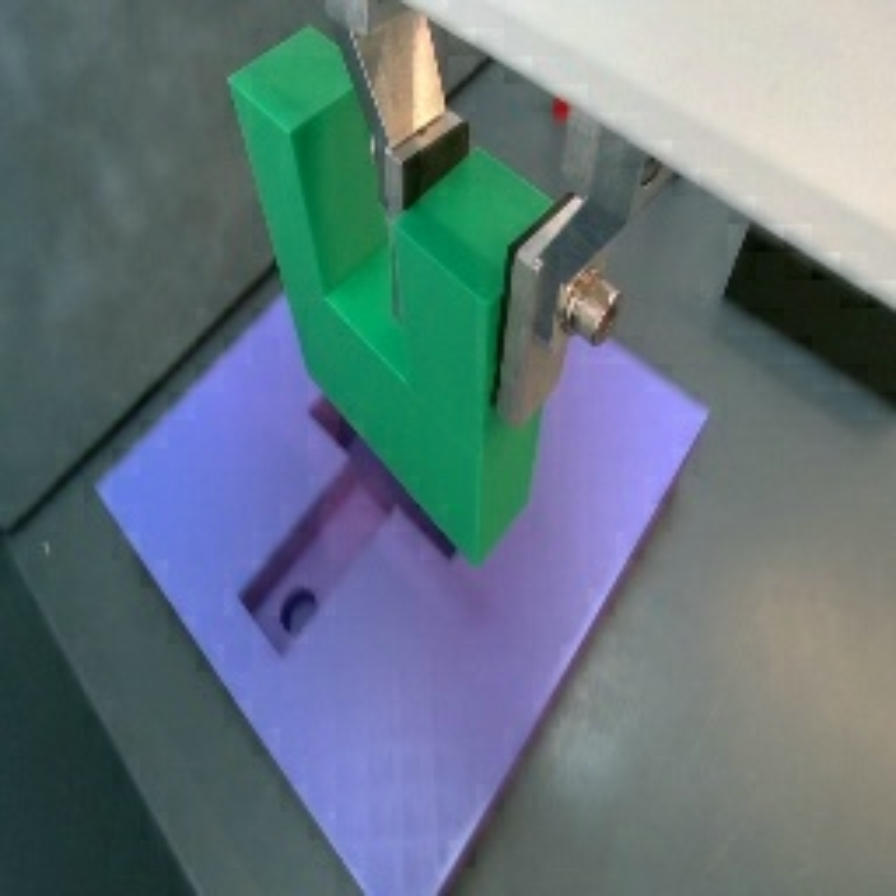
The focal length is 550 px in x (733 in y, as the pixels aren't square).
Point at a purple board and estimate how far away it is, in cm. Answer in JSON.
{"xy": [397, 684], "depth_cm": 23.7}
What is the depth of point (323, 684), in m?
0.238
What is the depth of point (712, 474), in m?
0.324
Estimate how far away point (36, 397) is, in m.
0.344
